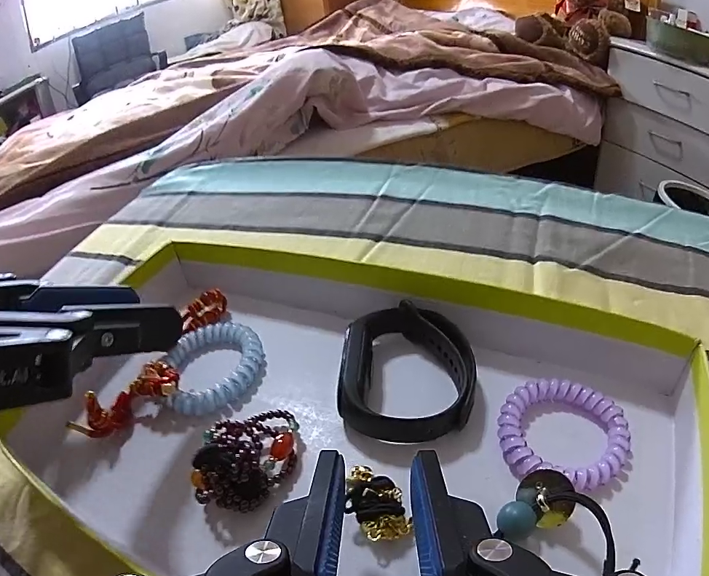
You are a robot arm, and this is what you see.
### Need the closer of the spot at x=466, y=462 and the spot at x=171, y=276 to the camera.
1. the spot at x=171, y=276
2. the spot at x=466, y=462
2.

### At what distance from the camera does the spot at x=386, y=211 appear?
1. 2.109 m
2. 0.580 m
3. 1.106 m
4. 0.304 m
4.

### 0.4 m — is the spot at x=398, y=346 closer than that to the camera?
1. No
2. Yes
2.

### depth of the spot at x=549, y=95
1. 0.911 m
2. 0.451 m
1.

### i need the depth for the spot at x=290, y=95
1. 1.200 m
2. 0.696 m
2.

